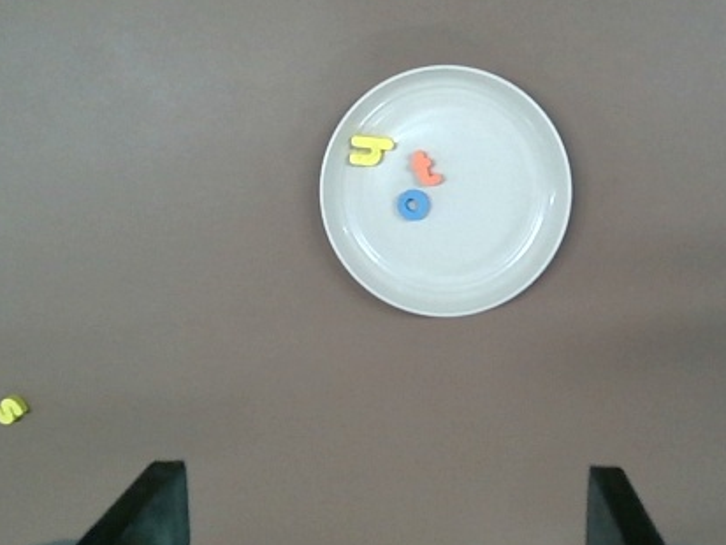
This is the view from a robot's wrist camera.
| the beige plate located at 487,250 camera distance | 22 inches |
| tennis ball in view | Nope |
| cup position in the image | Cup not found |
